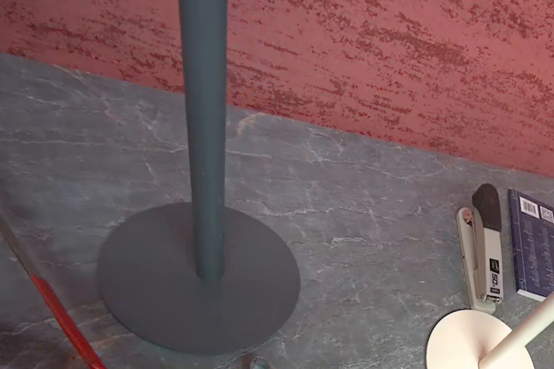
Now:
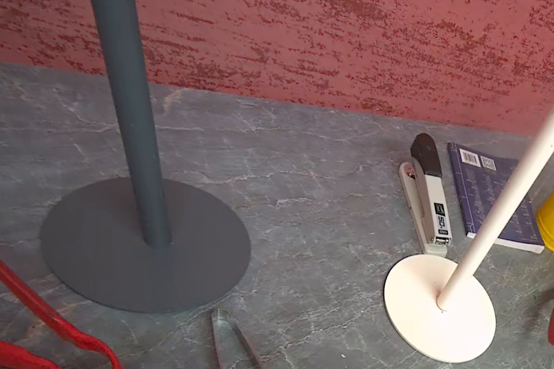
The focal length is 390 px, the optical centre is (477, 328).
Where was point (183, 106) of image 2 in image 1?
[256, 131]
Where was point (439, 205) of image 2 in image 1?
[494, 262]
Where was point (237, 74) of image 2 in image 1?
[312, 103]
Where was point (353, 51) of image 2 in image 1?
[429, 92]
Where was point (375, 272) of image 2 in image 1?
[419, 325]
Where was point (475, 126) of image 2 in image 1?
[537, 173]
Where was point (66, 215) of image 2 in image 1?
[126, 239]
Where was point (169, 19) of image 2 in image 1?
[256, 48]
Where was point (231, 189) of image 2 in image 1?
[289, 222]
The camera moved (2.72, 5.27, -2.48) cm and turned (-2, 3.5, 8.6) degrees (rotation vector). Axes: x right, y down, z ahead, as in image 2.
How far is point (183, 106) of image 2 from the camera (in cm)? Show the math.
Match in image 1: (256, 131)
Lens distortion: small, but non-square pixels can throw off triangulation
Depth by eye ≈ 42.5 cm
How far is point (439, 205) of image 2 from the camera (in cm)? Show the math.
Match in image 1: (494, 262)
Lens distortion: small, but non-square pixels can throw off triangulation
Depth by eye ≈ 48.2 cm
